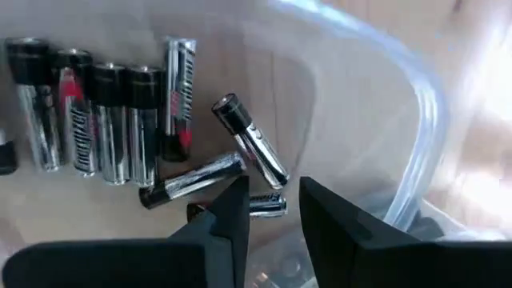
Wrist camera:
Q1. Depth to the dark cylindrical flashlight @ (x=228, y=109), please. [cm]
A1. The dark cylindrical flashlight @ (x=228, y=109) sits about 9.2 centimeters away.

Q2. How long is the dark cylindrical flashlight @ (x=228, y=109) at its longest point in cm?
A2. It's about 4.3 centimeters long.

